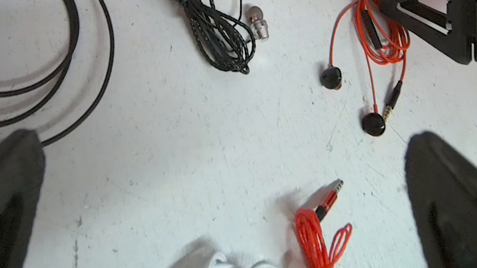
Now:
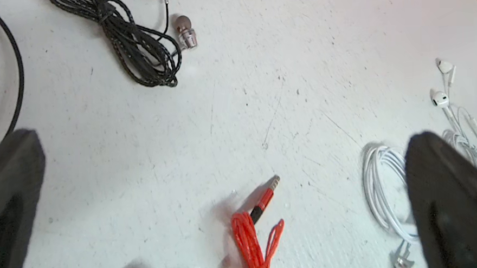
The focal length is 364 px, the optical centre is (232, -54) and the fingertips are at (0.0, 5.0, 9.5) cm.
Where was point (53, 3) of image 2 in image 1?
out of view
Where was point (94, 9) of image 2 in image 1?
out of view
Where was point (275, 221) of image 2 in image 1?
[341, 224]
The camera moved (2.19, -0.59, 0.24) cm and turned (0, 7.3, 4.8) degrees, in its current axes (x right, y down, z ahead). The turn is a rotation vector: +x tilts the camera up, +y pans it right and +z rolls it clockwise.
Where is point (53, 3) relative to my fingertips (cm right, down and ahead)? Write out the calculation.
Same point in image 1: out of view, so can't triangulate
Depth ≈ 21.1 cm
Right of the camera ≈ -10.4 cm
Down from the camera ≈ 3.1 cm
Offset = (right, down, depth) - fingertips = (-10.4, 3.1, 21.1) - (0.0, 5.0, 9.5) = (-10.4, -1.9, 11.6) cm
Between the fingers? no
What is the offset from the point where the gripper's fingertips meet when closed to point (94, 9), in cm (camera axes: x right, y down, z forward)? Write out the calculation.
Same point in image 1: out of view, so can't triangulate
Depth ≈ 21.9 cm
Right of the camera ≈ -8.4 cm
Down from the camera ≈ 3.5 cm
Offset = (right, down, depth) - fingertips = (-8.4, 3.5, 21.9) - (0.0, 5.0, 9.5) = (-8.4, -1.5, 12.4) cm
Between the fingers? no
